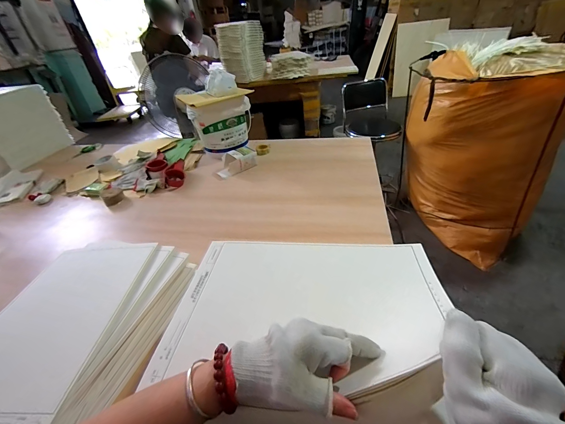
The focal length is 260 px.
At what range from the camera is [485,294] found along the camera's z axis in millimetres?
1303

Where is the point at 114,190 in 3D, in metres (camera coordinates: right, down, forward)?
(-0.661, -0.086, 1.020)

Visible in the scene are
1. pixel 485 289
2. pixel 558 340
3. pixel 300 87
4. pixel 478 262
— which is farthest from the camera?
pixel 300 87

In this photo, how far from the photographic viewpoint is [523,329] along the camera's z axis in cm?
113.1

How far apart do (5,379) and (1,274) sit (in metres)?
0.564

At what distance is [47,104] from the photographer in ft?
4.794

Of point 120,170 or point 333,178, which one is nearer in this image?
point 333,178

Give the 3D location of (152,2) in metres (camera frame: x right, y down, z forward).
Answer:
(-0.886, -1.431, 1.773)

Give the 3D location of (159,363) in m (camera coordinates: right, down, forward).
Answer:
(-0.155, 0.192, 0.327)

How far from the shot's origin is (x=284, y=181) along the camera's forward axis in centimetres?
103.0

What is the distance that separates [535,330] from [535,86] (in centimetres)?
101.8

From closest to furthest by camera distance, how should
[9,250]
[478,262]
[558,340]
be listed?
[9,250] → [558,340] → [478,262]

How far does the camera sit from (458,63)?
3.927ft

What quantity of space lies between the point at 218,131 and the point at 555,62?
1414 millimetres

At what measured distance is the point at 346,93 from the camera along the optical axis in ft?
5.620

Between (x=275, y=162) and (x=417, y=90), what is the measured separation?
96.6 centimetres

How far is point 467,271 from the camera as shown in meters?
1.440

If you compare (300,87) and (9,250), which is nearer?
(9,250)

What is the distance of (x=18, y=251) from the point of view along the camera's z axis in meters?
0.903

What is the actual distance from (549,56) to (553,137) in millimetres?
333

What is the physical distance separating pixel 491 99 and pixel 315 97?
5.411 feet

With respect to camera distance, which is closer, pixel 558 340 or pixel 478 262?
pixel 558 340

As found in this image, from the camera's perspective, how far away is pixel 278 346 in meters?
0.263
